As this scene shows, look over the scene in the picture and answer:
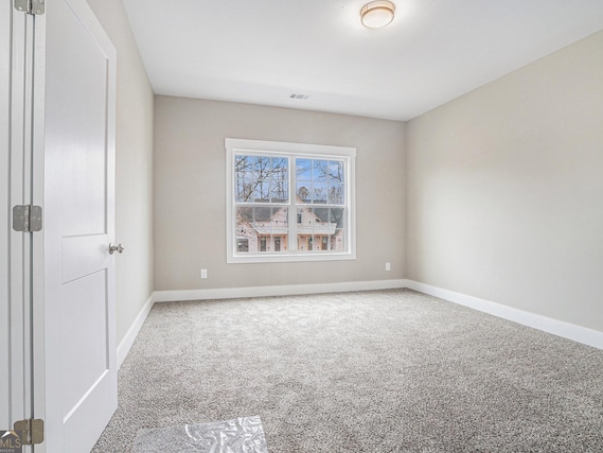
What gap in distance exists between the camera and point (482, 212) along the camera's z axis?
3824 mm

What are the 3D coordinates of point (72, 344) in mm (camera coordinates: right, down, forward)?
(-938, 482, 1298)

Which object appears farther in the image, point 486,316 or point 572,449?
point 486,316

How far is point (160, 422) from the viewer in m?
1.59

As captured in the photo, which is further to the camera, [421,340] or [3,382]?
[421,340]

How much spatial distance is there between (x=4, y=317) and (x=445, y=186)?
177 inches

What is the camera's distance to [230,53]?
3.07 metres

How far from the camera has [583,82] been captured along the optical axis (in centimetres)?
284

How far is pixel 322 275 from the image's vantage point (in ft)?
15.4

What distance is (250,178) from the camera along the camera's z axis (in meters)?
4.47

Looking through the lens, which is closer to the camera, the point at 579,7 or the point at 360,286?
the point at 579,7

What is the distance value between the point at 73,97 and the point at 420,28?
8.52 ft

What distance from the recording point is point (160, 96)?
13.2ft

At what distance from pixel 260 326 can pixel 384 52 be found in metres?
2.88

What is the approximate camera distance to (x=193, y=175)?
13.6ft

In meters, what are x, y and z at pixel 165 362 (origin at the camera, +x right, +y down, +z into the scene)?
(-0.98, 0.98, 2.30)

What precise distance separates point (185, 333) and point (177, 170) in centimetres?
214

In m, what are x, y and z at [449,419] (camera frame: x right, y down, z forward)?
(0.75, 0.98, 1.66)

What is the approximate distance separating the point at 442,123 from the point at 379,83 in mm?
1222

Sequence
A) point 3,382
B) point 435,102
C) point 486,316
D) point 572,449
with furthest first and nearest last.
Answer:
point 435,102, point 486,316, point 572,449, point 3,382

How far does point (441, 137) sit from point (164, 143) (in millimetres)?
3652

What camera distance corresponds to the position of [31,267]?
1.09 metres

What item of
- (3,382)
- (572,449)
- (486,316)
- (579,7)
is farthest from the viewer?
(486,316)
